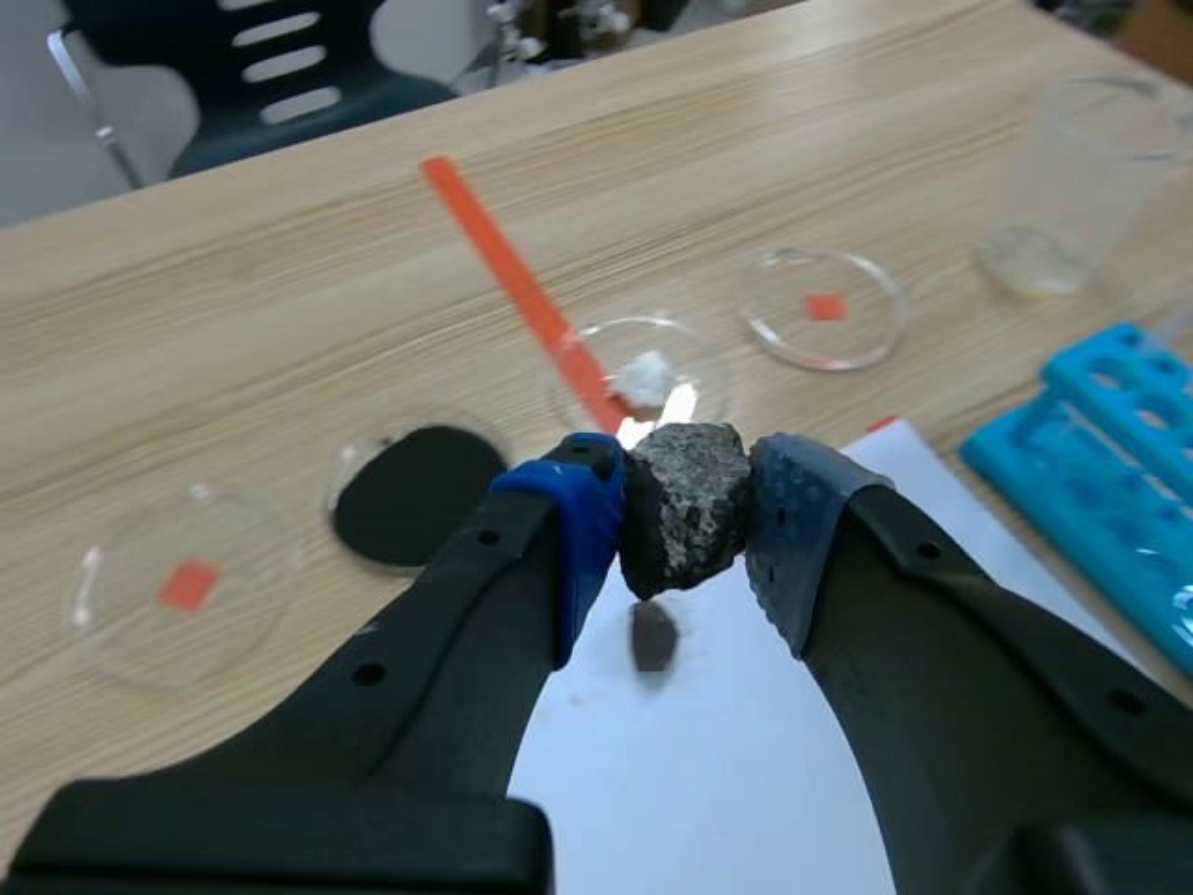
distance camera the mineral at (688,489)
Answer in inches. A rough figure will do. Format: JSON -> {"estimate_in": 5}
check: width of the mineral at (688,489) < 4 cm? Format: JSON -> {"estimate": true}
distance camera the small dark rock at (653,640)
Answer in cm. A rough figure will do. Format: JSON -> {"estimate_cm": 28}
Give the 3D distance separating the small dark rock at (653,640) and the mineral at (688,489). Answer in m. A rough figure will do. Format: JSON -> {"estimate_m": 0.16}
